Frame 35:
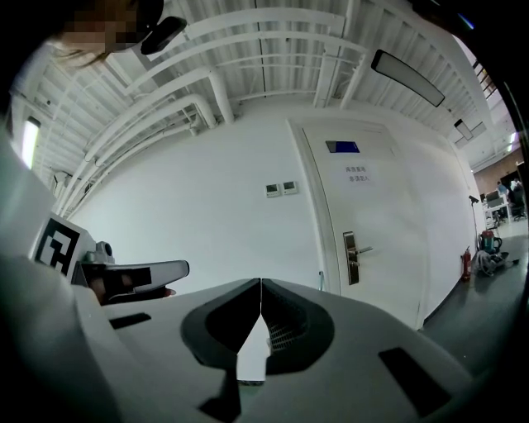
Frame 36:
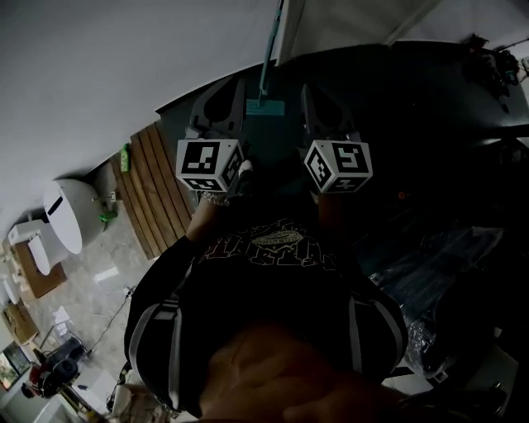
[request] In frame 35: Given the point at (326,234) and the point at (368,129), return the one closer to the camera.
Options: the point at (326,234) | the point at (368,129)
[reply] the point at (326,234)
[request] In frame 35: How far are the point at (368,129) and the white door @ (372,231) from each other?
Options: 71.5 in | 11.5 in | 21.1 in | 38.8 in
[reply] 38.8 in
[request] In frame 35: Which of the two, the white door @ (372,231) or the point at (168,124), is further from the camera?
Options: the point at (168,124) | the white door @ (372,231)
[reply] the point at (168,124)
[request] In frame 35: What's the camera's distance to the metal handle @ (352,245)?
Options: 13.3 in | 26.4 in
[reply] 26.4 in
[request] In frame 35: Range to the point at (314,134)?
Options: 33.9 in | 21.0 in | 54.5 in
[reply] 33.9 in
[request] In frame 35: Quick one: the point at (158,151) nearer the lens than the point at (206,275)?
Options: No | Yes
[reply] No
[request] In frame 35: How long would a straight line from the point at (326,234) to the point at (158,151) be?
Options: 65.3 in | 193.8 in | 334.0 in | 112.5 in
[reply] 65.3 in
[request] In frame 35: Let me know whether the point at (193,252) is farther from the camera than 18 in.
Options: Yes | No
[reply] Yes
